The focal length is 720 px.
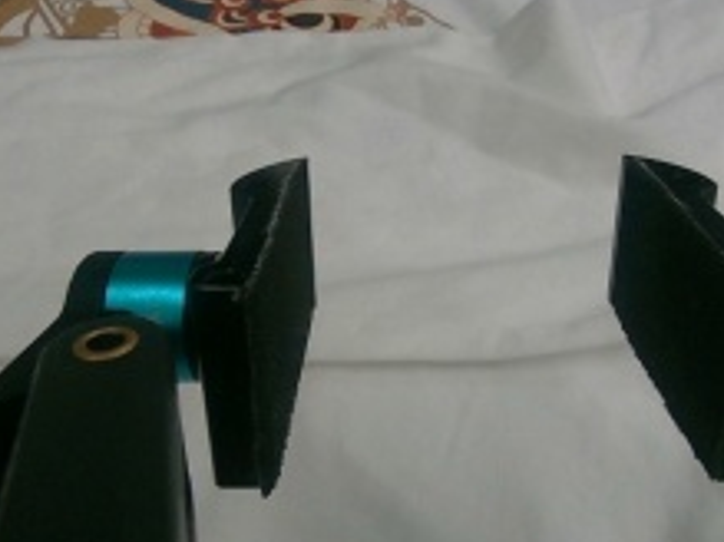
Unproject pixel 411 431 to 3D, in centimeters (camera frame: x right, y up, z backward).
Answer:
(1.2, -3.7, -17.0)

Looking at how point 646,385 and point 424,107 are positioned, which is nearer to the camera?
point 646,385

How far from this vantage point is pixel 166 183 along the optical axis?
0.220 m

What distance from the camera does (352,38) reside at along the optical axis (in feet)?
0.903

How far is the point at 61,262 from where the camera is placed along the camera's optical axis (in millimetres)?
199

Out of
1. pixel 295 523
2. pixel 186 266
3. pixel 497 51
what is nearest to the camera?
pixel 186 266

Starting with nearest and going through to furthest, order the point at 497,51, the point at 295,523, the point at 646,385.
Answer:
the point at 295,523 → the point at 646,385 → the point at 497,51

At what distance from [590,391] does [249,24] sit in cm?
19.4

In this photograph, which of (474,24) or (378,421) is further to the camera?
(474,24)

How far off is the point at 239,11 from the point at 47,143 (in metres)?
0.101

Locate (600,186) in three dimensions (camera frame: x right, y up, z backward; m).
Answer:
(0.076, 0.027, -0.224)

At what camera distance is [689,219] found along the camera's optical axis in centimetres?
8.7

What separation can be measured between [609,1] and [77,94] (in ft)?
0.735

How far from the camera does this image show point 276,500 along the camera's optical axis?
0.522 ft

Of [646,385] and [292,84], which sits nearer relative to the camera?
[646,385]

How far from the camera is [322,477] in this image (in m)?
0.162

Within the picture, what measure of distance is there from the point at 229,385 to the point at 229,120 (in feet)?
0.571

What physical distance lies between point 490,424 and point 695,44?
0.197 metres

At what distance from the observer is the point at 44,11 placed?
0.923 ft

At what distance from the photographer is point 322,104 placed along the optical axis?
243 millimetres

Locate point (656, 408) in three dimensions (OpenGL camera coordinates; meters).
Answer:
(0.072, -0.033, -0.174)

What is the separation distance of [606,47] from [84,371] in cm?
26.2

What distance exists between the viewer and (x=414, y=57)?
25.8 centimetres
